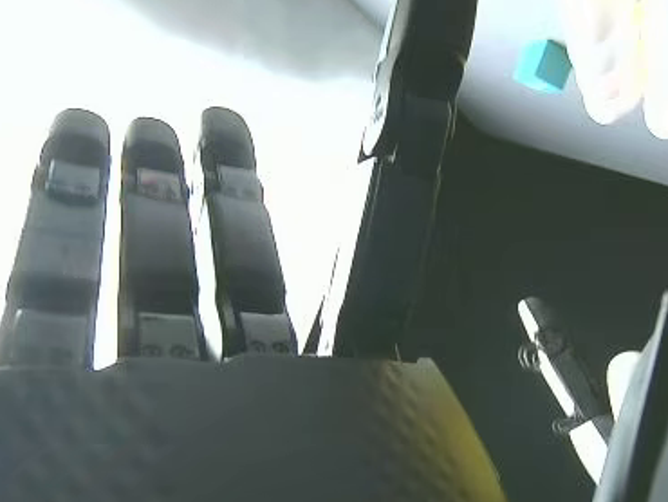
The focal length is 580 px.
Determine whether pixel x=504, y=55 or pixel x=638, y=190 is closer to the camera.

pixel x=504, y=55

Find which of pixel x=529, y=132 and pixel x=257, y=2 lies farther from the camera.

pixel x=529, y=132

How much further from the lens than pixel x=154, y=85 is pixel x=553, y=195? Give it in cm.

30.8

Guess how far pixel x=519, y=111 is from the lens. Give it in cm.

66.7

